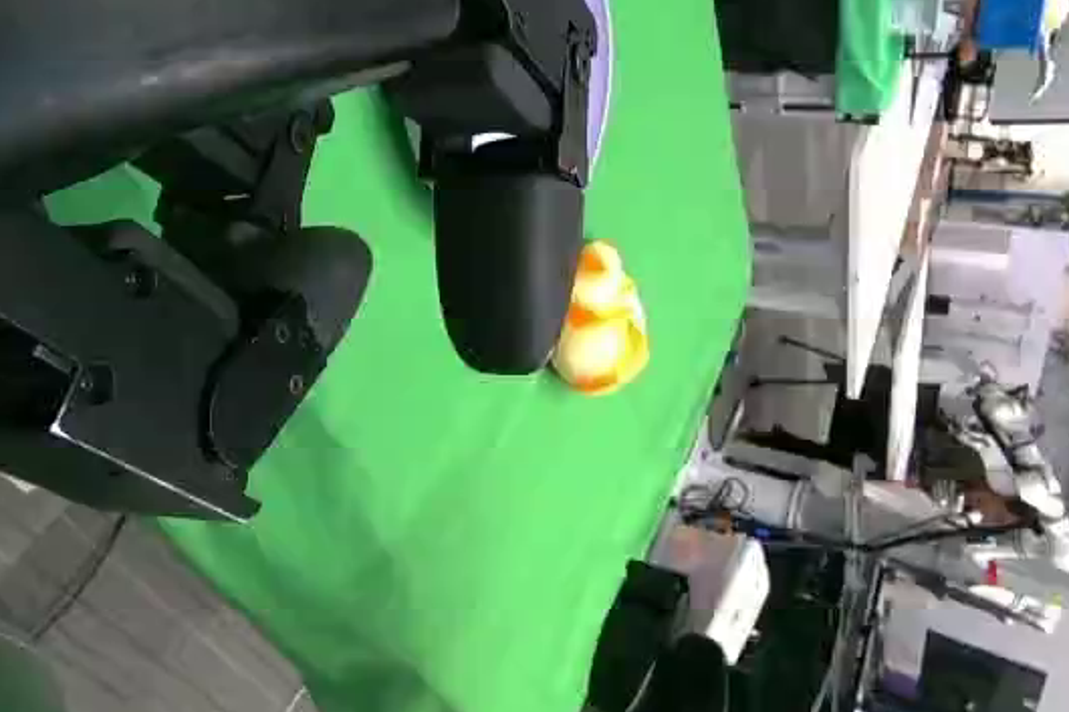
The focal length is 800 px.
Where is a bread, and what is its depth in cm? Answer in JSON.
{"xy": [600, 319], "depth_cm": 51.8}
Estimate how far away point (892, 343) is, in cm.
237.2
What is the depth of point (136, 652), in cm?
108.8
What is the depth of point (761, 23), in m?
1.083
